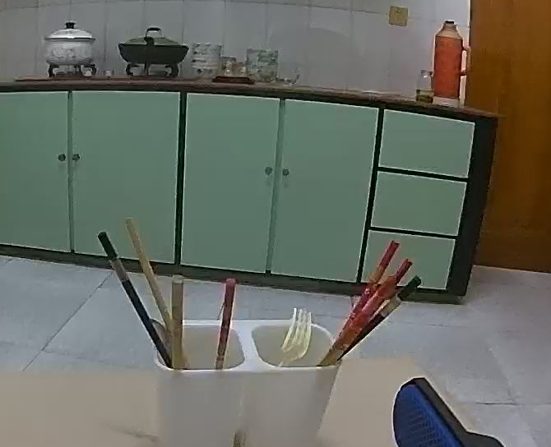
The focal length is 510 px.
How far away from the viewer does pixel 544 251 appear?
2478 millimetres

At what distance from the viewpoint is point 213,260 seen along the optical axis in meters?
1.997

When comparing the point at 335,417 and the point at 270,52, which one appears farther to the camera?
the point at 270,52

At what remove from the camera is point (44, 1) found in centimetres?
219.8

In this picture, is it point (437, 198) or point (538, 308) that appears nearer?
point (437, 198)

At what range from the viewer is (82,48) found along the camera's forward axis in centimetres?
198.2

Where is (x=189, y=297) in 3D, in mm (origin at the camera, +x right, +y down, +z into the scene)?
(-318, 278, 1848)

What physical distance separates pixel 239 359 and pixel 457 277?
5.697ft

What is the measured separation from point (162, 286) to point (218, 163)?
0.532m

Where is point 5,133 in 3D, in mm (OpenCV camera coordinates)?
(-1119, -391, 1873)

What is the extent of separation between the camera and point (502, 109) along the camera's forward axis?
2.278 m

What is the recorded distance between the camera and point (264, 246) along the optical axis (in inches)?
77.47

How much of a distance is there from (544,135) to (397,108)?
1.079m

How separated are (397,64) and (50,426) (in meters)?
2.199

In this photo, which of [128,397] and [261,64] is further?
[261,64]

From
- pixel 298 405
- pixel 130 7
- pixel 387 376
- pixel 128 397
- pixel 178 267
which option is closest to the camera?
pixel 298 405

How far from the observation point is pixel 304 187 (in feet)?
6.196

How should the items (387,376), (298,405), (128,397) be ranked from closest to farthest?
(298,405), (128,397), (387,376)

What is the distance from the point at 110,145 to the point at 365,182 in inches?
38.90

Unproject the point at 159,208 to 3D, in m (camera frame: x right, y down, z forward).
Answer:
(-0.455, -0.061, 1.942)

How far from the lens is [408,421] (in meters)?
0.113

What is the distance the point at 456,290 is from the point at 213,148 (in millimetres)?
1127

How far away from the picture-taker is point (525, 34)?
85.09 inches
